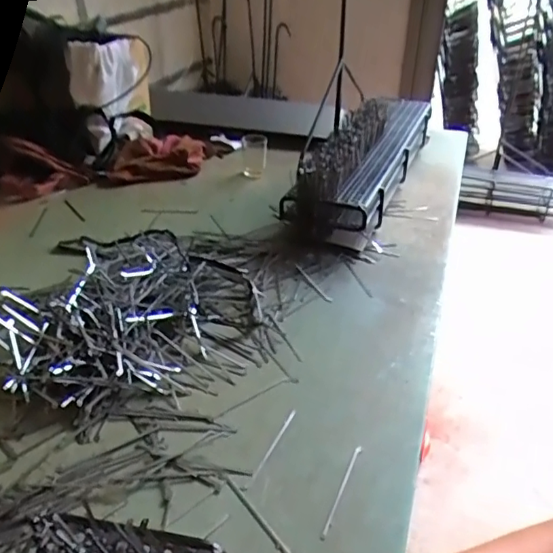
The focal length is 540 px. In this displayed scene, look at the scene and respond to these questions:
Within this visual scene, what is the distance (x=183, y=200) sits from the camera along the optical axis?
1.15 meters

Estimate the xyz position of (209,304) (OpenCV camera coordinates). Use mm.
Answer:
(-96, 41, 780)

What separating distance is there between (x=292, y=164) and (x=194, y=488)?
2.714 feet

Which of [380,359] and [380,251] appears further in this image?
[380,251]

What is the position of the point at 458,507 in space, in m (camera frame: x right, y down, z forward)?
(0.418, 0.530, 1.240)

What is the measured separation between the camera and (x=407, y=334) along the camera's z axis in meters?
0.75

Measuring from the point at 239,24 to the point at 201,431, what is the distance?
66.45 inches

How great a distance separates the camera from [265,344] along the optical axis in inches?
28.10

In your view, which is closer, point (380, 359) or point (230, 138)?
point (380, 359)

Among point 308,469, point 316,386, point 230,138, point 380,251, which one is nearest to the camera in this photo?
point 308,469

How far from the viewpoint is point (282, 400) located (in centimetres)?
62.3

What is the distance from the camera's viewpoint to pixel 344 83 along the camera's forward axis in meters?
1.16

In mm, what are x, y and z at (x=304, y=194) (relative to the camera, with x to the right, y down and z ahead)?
(48, -142, 943)

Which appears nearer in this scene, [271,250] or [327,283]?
[327,283]

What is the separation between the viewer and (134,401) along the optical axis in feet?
2.06

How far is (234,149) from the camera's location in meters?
1.30

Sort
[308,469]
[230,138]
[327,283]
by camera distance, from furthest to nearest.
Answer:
1. [230,138]
2. [327,283]
3. [308,469]

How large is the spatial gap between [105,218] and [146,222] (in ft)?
0.25

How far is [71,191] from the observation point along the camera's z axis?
1124 mm

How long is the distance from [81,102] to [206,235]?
18.73 inches

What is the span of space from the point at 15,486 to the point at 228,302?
0.36 meters

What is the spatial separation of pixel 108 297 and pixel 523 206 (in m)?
2.24

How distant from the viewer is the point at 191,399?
24.79 inches
